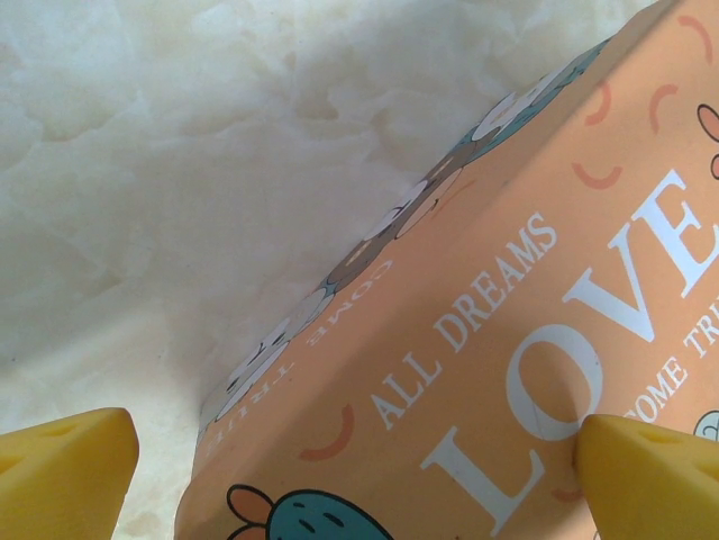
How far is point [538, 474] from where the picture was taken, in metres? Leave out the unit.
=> 0.088
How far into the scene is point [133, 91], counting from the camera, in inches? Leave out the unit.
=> 5.1
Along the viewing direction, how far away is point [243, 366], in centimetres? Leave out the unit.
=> 13.8
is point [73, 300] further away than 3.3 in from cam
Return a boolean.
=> True
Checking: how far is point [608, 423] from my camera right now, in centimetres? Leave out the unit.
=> 8.4
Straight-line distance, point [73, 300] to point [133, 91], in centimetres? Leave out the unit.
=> 6.4
